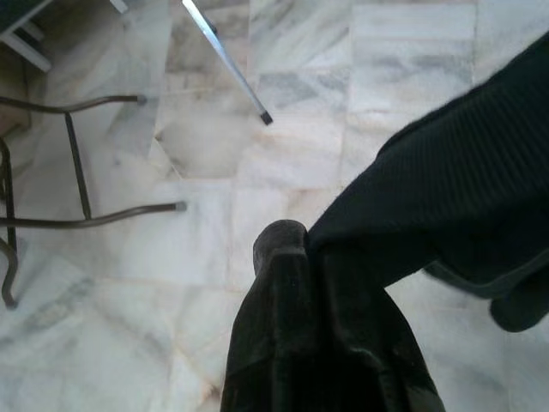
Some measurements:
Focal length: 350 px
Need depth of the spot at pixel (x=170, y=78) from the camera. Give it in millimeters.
1133
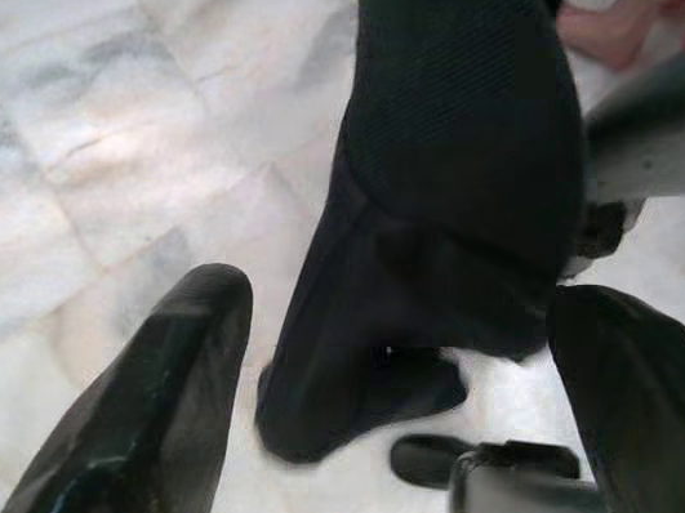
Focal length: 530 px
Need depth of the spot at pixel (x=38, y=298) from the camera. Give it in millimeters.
798
